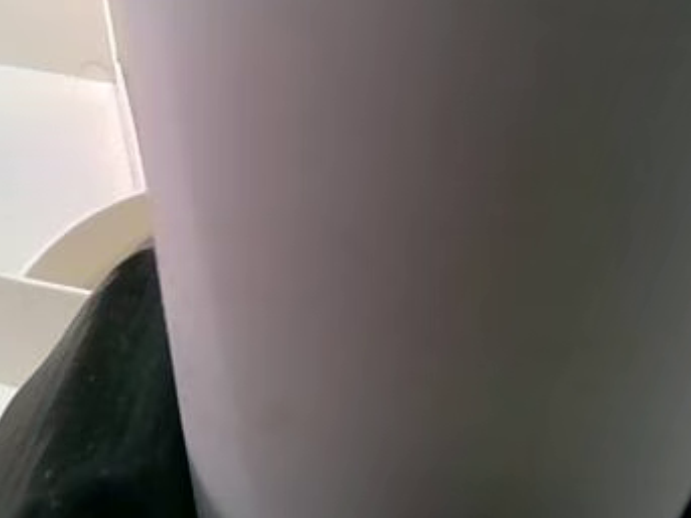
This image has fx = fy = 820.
How far away from the viewer does the spot near 484,89 sit in mm?
46mm
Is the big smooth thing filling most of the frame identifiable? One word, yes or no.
No
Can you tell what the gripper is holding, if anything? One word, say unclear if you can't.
Unclear
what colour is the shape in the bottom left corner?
It's black, or a very dark shade close to it.
What is the Euclidean distance between the spot near 484,89 and the spot at pixel 653,87 in mm?
9mm
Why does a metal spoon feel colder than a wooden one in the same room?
Metal conducts heat away from your hand faster than wood does.
